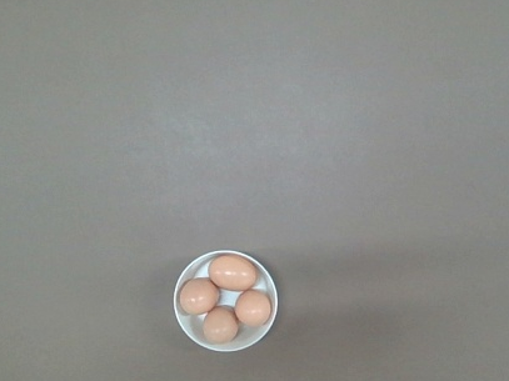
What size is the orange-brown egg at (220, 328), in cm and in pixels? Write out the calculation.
Physical size: about 4.0 cm
Opposite edges: (220, 307), (220, 342)
Size in pixels = 342 - 307 = 35 px
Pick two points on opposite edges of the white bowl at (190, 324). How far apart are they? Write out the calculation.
Physical size: about 12.0 cm
Opposite edges: (174, 301), (277, 301)
Size in pixels = 277 - 174 = 103 px
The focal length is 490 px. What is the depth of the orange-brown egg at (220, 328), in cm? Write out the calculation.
Depth = focal length * physical size / size in pixels = 490 * 4.0 / 35 = 56.0 cm
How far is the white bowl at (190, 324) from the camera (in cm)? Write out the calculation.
Depth = focal length * physical size / size in pixels = 490 * 12.0 / 103 = 57.1 cm
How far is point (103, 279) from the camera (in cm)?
60.0
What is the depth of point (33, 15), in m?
0.56
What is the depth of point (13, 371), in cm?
61.3
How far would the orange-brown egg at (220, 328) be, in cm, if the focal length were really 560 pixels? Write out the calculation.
Depth = focal length * physical size / size in pixels = 560 * 4.0 / 35 = 64.0 cm
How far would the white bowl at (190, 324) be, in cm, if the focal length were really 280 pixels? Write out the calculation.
Depth = focal length * physical size / size in pixels = 280 * 12.0 / 103 = 32.6 cm
